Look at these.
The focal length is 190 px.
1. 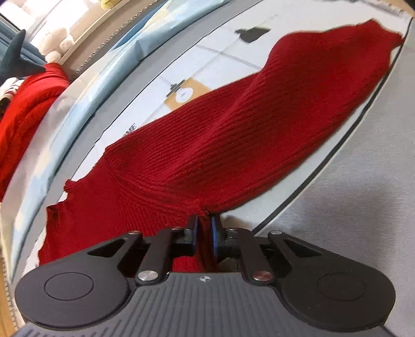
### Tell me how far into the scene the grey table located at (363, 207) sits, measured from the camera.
0.122 metres

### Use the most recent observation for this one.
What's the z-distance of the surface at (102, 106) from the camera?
0.404 metres

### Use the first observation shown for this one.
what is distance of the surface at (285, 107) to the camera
0.169 metres

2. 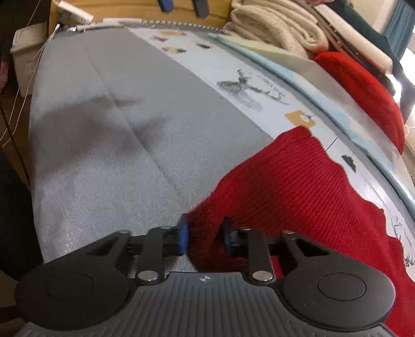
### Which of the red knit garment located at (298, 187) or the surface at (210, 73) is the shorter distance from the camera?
the red knit garment located at (298, 187)

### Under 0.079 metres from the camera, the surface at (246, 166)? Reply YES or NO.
NO

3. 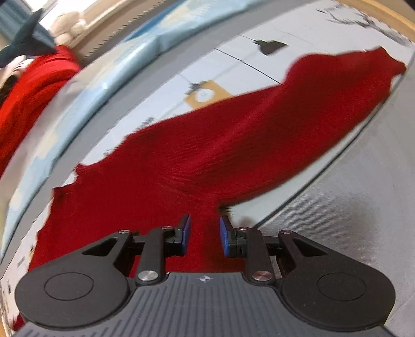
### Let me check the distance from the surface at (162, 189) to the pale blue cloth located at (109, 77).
0.390 metres

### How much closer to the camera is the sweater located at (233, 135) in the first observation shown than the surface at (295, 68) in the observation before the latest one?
0.487 metres

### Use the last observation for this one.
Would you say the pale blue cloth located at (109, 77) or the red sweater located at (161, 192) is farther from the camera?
the pale blue cloth

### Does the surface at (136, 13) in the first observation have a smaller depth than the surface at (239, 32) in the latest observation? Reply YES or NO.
NO

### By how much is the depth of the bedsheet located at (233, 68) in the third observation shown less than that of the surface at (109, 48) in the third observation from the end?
0.375 metres

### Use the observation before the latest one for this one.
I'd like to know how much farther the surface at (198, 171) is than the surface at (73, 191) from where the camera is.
0.069 metres

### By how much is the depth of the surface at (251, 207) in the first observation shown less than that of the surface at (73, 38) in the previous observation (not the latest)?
0.243 metres

